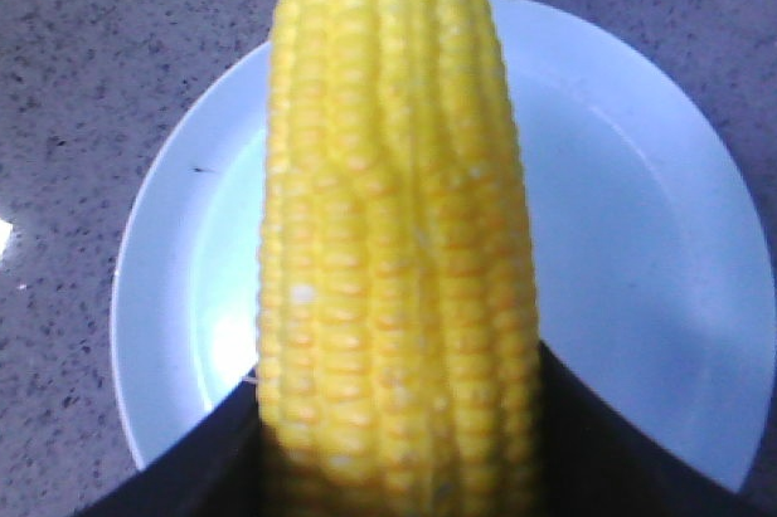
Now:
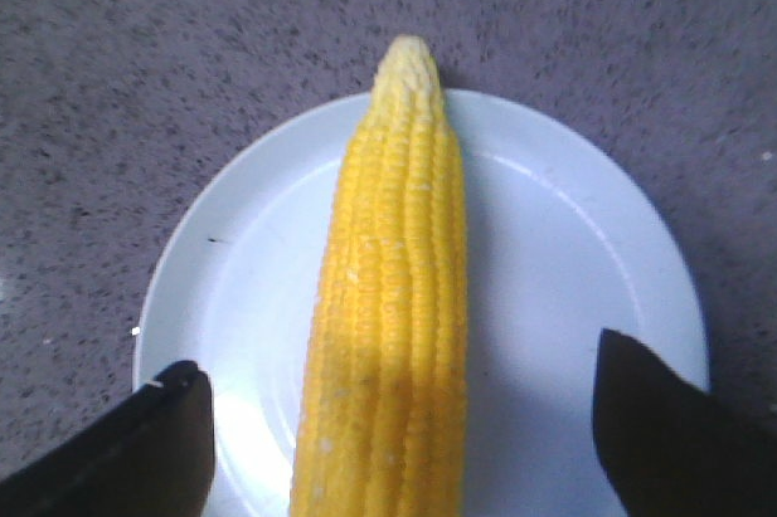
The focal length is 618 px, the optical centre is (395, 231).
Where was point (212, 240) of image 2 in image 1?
[198, 170]
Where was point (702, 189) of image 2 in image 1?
[758, 101]
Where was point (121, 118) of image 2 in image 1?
[100, 36]
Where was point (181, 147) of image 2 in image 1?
[166, 67]
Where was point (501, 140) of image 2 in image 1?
[526, 47]
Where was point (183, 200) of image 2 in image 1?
[167, 126]
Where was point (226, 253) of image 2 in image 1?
[214, 185]
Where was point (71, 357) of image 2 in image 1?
[47, 304]
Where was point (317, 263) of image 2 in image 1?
hidden
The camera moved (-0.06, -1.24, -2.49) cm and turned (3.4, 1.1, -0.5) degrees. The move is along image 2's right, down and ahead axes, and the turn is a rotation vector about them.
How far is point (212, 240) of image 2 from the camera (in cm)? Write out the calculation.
Match in image 1: (198, 170)
Lens distortion: small
Corrected for the turn = (198, 170) rotated by (-3.4, -1.1, 0.5) degrees = (186, 205)
Parallax in y = 205 - 240 = -35 px
Pixels from centre = 205 - 231 = -26 px
Depth = (focal length * move down - pixels from centre * move ahead) / parallax = (618 * (-1.24) - (-26) * (-2.49)) / (-35) = (-766.32 - 64.74) / (-35) = -831.06 / (-35) = 23.7 cm
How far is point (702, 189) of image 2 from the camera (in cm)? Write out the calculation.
Match in image 1: (758, 101)
Lens distortion: small
Corrected for the turn = (758, 101) rotated by (-3.4, -1.1, 0.5) degrees = (739, 143)
Parallax in y = 143 - 189 = -46 px
Pixels from centre = 143 - 231 = -88 px
Depth = (focal length * move down - pixels from centre * move ahead) / parallax = (618 * (-1.24) - (-88) * (-2.49)) / (-46) = (-766.32 - 219.12) / (-46) = -985.44 / (-46) = 21.4 cm
